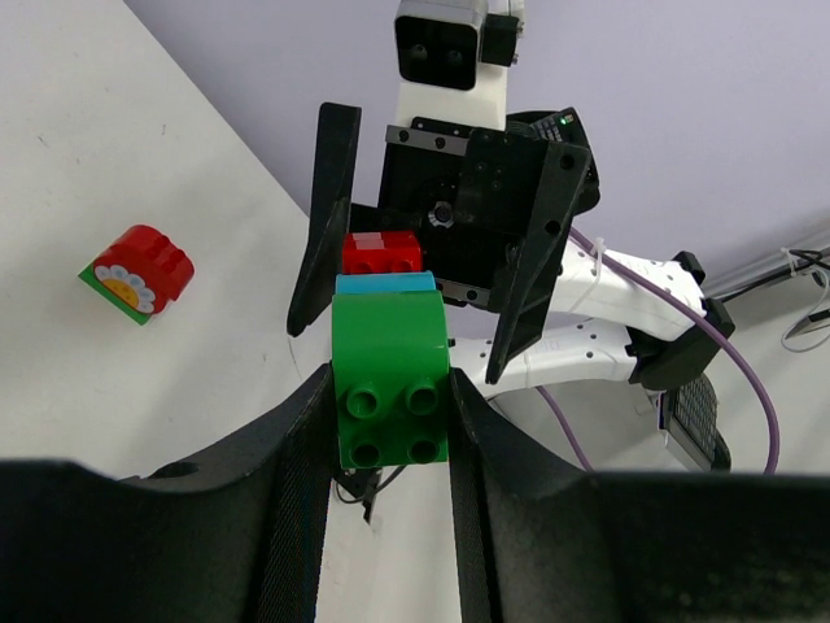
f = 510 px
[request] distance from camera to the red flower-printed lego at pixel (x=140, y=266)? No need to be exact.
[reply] 40 centimetres
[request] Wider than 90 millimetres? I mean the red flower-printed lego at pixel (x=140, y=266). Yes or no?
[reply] no
